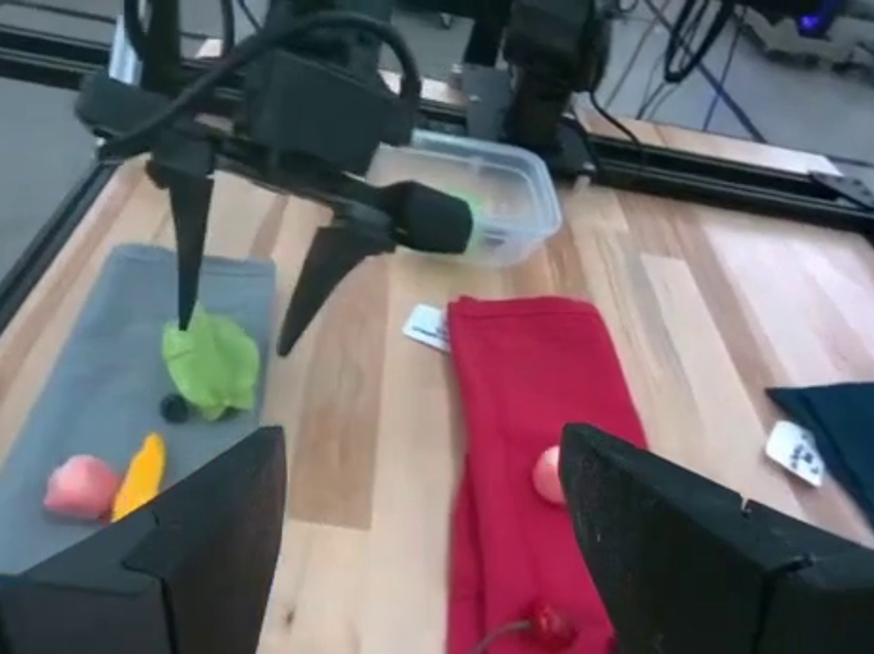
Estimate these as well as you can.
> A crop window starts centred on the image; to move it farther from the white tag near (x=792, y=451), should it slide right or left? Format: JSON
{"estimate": "left"}
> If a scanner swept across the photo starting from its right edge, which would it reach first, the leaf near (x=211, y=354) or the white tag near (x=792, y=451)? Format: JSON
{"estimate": "the white tag"}
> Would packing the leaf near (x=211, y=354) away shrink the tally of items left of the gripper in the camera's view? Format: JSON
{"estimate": "yes"}
